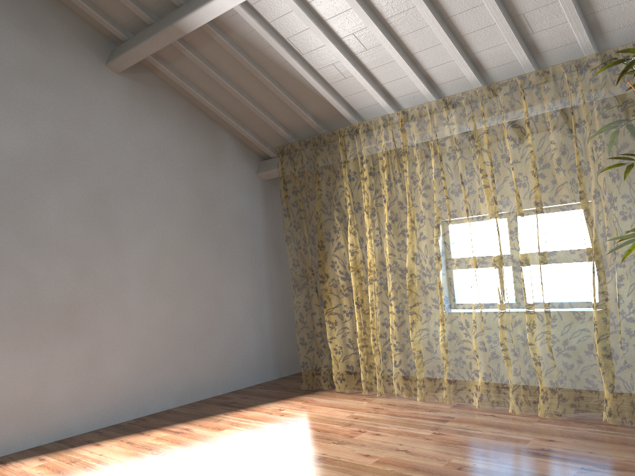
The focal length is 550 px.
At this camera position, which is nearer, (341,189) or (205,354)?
(205,354)

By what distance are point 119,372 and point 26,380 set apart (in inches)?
30.7

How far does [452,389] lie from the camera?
1225 cm

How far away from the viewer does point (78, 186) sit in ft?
15.7

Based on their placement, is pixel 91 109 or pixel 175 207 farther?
pixel 175 207

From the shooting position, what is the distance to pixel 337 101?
5.12 metres

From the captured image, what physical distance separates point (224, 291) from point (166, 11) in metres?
2.79

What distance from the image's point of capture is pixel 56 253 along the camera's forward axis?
15.0ft

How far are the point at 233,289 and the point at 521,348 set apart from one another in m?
8.02

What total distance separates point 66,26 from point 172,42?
1054 mm

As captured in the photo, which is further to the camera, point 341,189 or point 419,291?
point 341,189

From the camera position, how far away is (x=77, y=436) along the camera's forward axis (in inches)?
178

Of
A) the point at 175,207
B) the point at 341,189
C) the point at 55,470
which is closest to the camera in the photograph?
the point at 55,470

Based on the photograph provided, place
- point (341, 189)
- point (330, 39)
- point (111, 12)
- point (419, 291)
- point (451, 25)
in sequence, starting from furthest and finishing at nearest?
point (341, 189), point (419, 291), point (111, 12), point (330, 39), point (451, 25)

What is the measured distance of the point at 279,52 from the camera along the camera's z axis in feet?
15.4

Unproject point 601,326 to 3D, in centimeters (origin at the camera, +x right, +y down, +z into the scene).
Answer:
(816, 254, 1582)

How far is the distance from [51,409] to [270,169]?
3242mm

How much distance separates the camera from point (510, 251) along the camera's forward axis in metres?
12.2

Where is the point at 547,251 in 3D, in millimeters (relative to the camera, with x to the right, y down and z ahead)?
(4856, 281, 11591)

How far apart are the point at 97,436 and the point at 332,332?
20.2 metres

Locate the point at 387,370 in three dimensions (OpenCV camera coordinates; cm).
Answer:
(184, 347, 1435)

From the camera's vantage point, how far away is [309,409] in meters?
4.81

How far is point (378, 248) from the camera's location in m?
14.8
